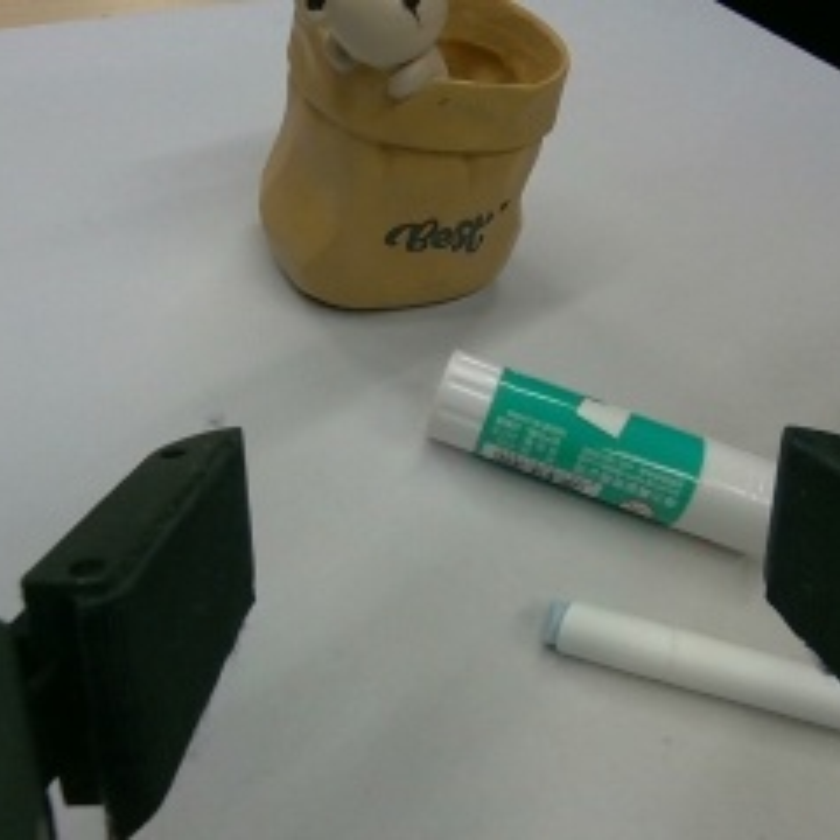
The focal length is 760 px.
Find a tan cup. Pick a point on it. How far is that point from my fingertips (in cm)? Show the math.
Where the fingertips would meet: at (515, 470), depth ~ 11.4 cm
Tan cup: at (397, 176), depth ~ 20.5 cm
Ahead = object depth - fingertip depth = 20.5 - 11.4 = 9.1 cm
Right of the fingertips ~ -2.4 cm
Down from the fingertips ~ -7.3 cm
Distance = sqrt(ahead**2 + right**2 + down**2) = sqrt(9.1**2 + (-2.4)**2 + (-7.3)**2) = 11.9 cm
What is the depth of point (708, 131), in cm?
38.9
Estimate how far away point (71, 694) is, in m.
0.07
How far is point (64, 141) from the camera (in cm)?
27.1
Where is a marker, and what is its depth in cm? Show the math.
Position in the image: (680, 481)
Edge pixels: (591, 495), (620, 412)
Size in the image = sqrt((620 - 591)**2 + (495 - 412)**2) = 88 px
Physical size ~ 2.3 cm
Distance from the camera = focal length * physical size / size in the image = 760 * 2.3 / 88 = 19.9 cm
